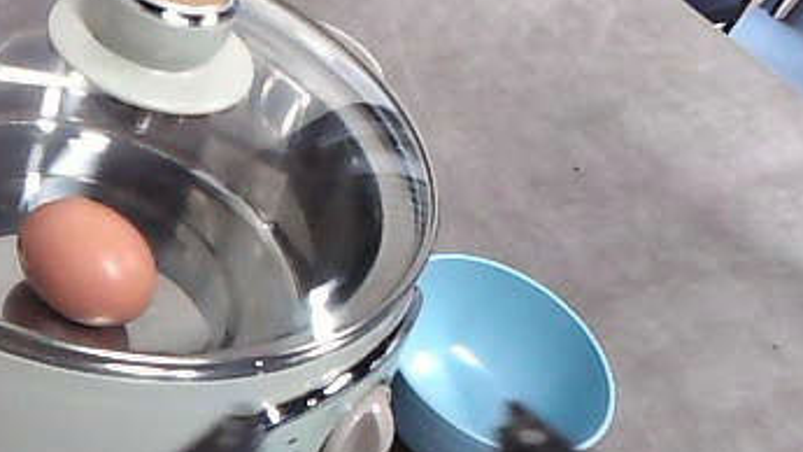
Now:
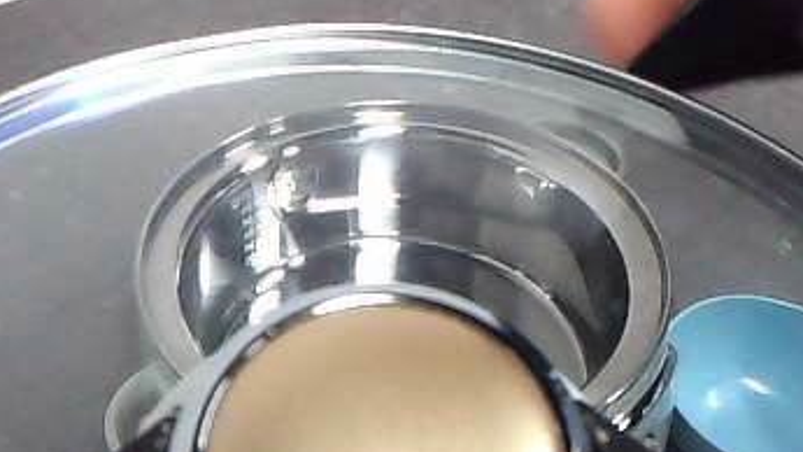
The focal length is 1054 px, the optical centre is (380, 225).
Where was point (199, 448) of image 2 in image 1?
moved
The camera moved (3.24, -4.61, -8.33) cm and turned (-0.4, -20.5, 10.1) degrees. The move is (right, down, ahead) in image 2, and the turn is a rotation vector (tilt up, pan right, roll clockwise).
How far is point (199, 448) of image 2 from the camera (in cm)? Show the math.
Same point in image 1: it moved, so can't triangulate
Depth ≈ 10.4 cm
